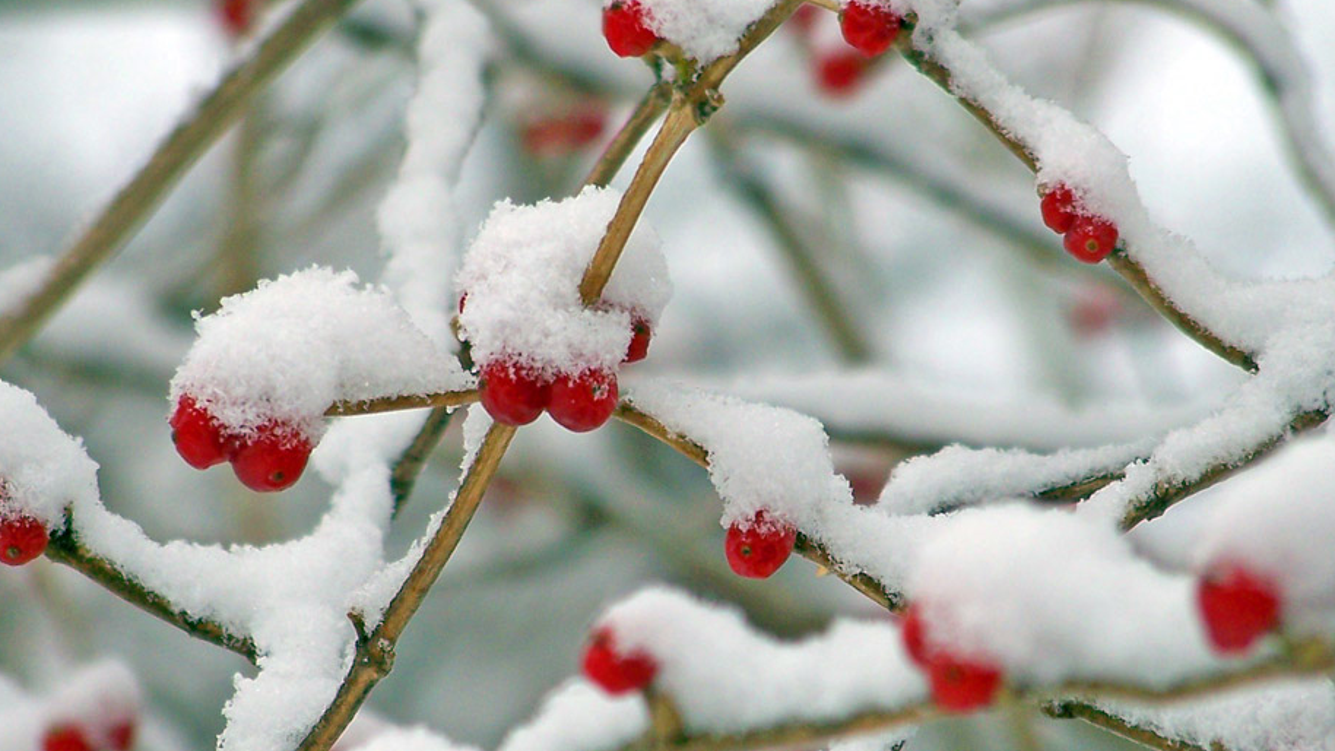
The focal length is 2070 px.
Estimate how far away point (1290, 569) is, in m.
0.157
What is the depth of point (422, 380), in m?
0.218
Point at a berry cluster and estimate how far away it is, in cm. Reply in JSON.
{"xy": [241, 447], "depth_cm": 21.6}
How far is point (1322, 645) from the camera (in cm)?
15.6
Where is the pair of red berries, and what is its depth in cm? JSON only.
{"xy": [1261, 610], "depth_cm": 15.8}
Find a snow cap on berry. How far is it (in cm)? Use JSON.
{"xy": [305, 352], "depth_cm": 21.4}
